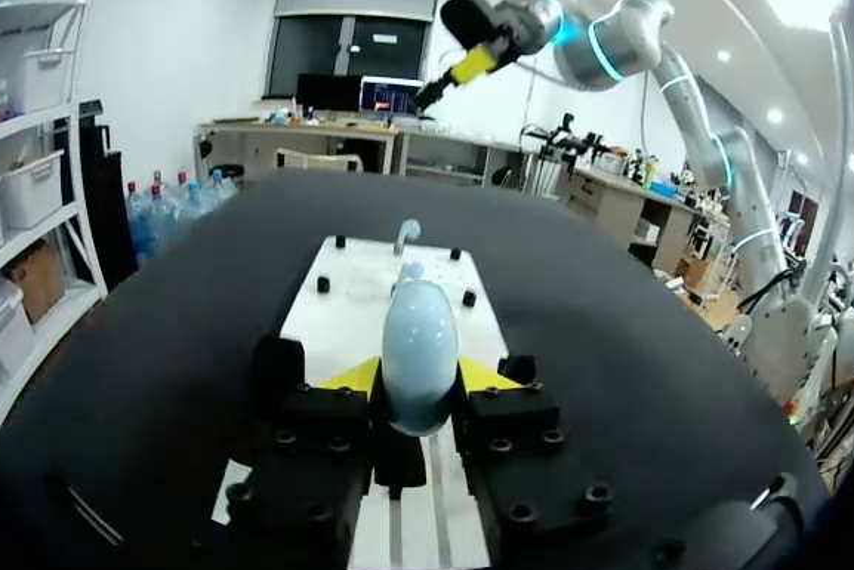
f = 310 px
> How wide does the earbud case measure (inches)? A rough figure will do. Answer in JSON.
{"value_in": 1}
